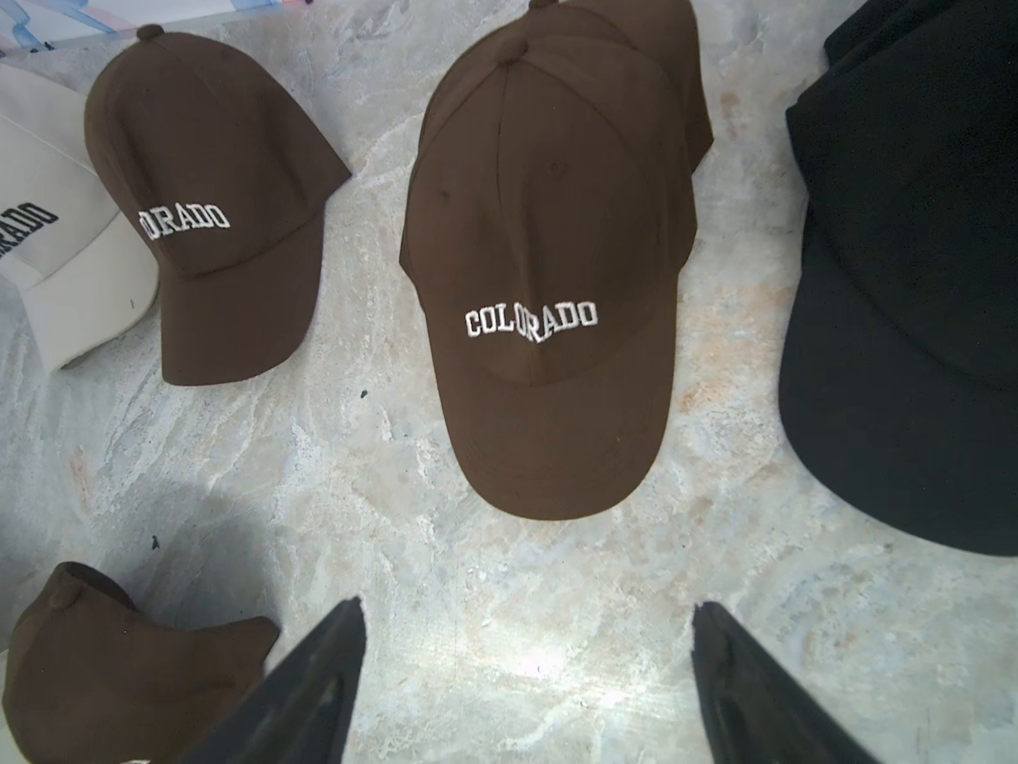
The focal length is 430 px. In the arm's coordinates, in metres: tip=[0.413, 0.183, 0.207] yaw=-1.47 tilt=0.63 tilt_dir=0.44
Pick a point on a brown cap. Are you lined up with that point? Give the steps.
Brown cap: at (220, 170)
Going straight down, the gripper lands at: (603, 506)
Error right in the image ≈ -0.254 m
Error up in the image ≈ 0.207 m
Image right, in the arm's axes = (cos(yaw), sin(yaw)) = (cos(-1.47), sin(-1.47)) = (0.101, -0.995)
Image up, in the arm's axes = (-sin(yaw), cos(yaw)) = (0.995, 0.101)
Move = error right · image right + error up · image up = -0.254 · (0.101, -0.995) + 0.207 · (0.995, 0.101) = (0.180, 0.274) m
New position = tip + move = (0.413, 0.183) + (0.180, 0.274) = (0.593, 0.457) m
Length of the move = √(0.180² + 0.274²) = 0.328 m
Lined up (within 0.02 m)? 0.328 ≥ 0.02, so no
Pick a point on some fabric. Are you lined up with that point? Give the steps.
Fabric: at (975, 386)
Going straight down, the gripper lands at: (603, 506)
Error right in the image ≈ 0.182 m
Error up in the image ≈ 0.065 m
Image right, in the arm's axes = (cos(yaw), sin(yaw)) = (cos(-1.47), sin(-1.47)) = (0.101, -0.995)
Image up, in the arm's axes = (-sin(yaw), cos(yaw)) = (0.995, 0.101)
Move = error right · image right + error up · image up = 0.182 · (0.101, -0.995) + 0.065 · (0.995, 0.101) = (0.083, -0.175) m
New position = tip + move = (0.413, 0.183) + (0.083, -0.175) = (0.496, 0.008) m
Length of the move = √(0.083² + (-0.175)²) = 0.194 m
Lined up (within 0.02 m)? 0.194 ≥ 0.02, so no
